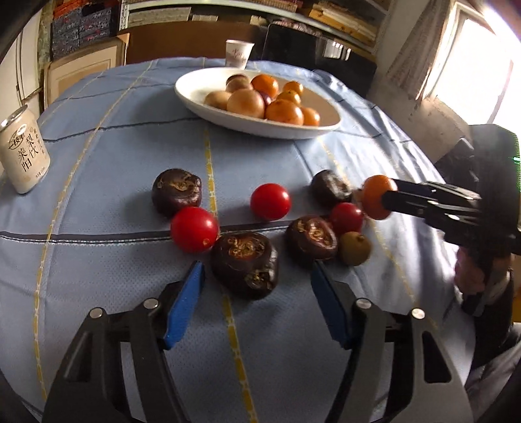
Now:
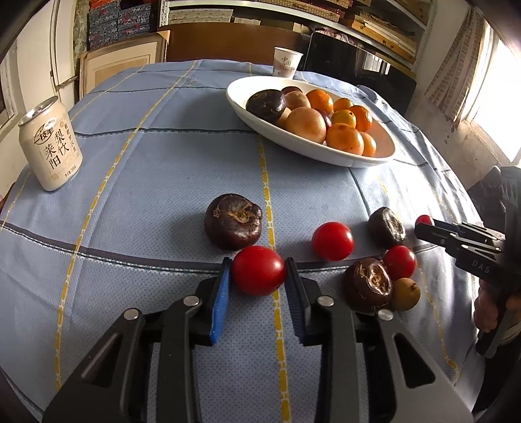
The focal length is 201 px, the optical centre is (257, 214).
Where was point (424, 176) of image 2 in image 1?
[378, 146]
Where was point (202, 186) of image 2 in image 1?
[152, 169]
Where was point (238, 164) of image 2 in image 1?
[185, 147]
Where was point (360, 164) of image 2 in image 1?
[302, 134]
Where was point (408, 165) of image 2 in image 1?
[361, 137]
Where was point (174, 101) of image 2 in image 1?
[130, 100]
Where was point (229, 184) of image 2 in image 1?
[176, 164]
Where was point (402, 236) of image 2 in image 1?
[346, 194]
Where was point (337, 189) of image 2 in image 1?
[280, 159]
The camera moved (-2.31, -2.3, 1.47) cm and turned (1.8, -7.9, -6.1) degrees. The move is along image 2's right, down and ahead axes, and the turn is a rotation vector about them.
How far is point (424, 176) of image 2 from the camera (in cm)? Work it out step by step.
Same point in image 1: (378, 146)
Lens distortion: too large to triangulate
Estimated depth: about 27.8 cm
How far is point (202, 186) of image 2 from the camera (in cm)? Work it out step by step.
Same point in image 1: (152, 169)
Lens distortion: too large to triangulate
Estimated depth: about 16.8 cm
